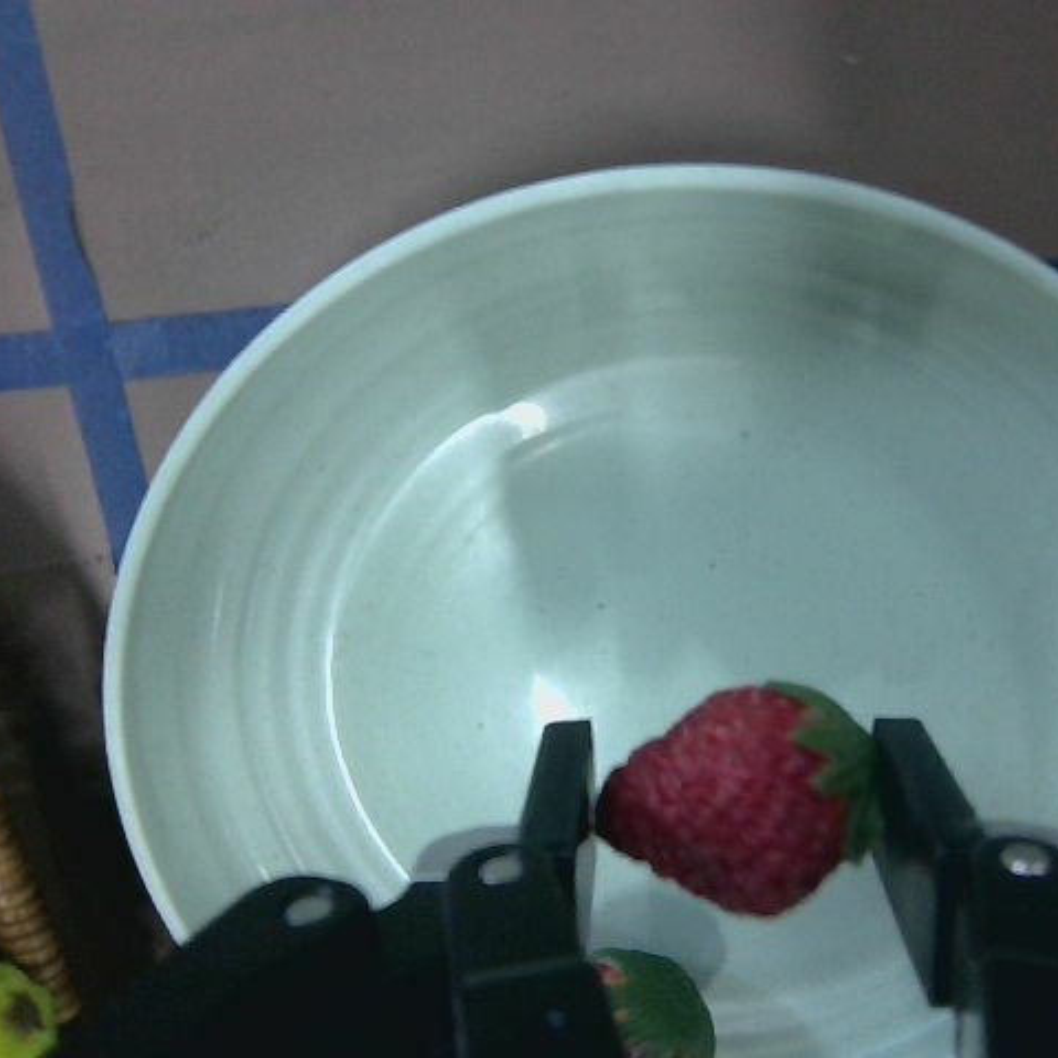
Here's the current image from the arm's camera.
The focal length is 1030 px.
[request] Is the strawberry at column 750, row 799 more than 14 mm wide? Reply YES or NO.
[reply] YES
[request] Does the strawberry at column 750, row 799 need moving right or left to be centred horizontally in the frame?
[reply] left
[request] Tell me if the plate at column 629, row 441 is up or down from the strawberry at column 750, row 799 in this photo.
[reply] up
